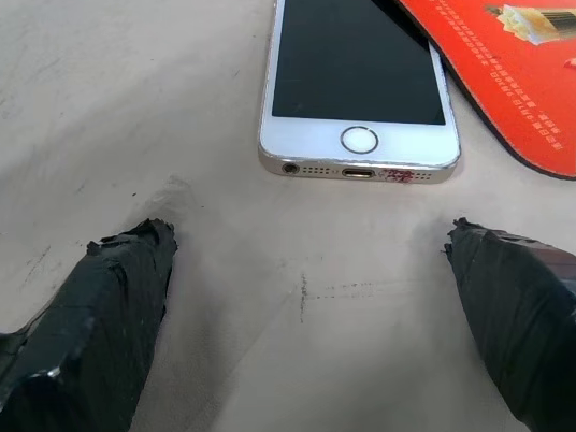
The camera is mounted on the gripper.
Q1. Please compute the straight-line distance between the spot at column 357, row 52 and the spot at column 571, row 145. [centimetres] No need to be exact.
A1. 7 centimetres

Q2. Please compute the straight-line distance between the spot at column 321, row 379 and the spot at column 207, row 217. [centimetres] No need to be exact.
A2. 5 centimetres

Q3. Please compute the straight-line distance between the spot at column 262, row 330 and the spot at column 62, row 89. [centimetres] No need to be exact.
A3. 11 centimetres

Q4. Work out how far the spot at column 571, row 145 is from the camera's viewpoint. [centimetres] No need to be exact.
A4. 12 centimetres

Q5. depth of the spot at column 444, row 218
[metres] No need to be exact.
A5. 0.12 metres

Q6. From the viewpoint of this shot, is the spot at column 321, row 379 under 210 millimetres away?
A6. yes

